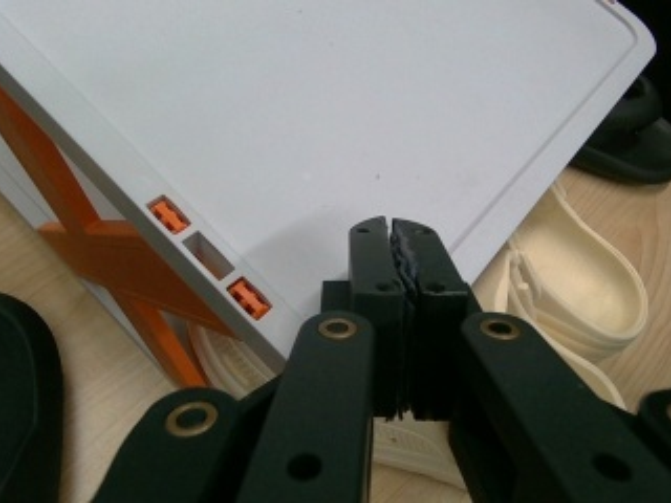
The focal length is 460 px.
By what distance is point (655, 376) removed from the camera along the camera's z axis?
338 millimetres

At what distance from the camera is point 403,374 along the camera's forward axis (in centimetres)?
8.3

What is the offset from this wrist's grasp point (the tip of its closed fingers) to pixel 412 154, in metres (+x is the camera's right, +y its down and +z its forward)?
(0.011, -0.031, 0.025)

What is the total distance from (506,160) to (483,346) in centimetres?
9.5

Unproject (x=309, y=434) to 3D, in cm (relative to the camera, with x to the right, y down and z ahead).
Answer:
(-0.3, 2.1, 5.2)

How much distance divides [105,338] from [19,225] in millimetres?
87

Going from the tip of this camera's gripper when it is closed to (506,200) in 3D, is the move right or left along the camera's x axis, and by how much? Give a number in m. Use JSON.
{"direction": "right", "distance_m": 0.040}

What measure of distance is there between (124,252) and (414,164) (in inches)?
3.70

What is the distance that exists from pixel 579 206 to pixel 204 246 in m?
0.391

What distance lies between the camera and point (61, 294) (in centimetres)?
25.3

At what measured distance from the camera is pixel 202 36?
13.1 centimetres

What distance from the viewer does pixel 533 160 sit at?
149 mm

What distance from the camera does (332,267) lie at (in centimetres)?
11.1

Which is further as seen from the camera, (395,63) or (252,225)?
(395,63)

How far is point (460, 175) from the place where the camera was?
13.8 centimetres

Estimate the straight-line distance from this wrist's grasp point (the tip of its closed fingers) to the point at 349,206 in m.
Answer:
0.019

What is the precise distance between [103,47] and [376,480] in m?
0.239

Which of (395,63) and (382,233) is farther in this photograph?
(395,63)

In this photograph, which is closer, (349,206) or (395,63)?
(349,206)

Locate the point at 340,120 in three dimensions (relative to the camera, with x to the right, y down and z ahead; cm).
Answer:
(0.2, -3.8, 13.3)

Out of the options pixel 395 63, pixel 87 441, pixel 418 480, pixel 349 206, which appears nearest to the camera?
pixel 349 206

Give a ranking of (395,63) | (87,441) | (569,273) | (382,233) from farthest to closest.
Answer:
(569,273), (87,441), (395,63), (382,233)

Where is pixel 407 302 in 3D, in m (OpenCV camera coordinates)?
(0.013, 0.009, 0.082)

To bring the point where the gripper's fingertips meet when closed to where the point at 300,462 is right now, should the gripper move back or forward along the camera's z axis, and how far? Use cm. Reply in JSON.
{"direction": "back", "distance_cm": 6.2}

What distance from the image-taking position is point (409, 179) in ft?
0.431

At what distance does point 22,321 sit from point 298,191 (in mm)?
178

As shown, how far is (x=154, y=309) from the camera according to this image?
186 millimetres
